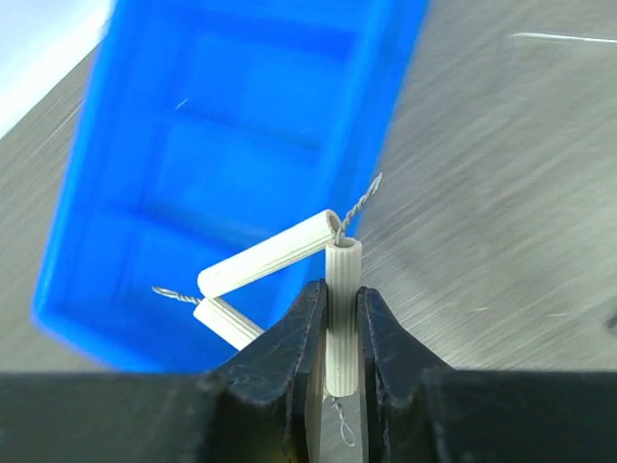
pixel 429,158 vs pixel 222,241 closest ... pixel 429,158
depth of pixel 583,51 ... 291 mm
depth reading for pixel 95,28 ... 459 mm
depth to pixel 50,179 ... 479 mm
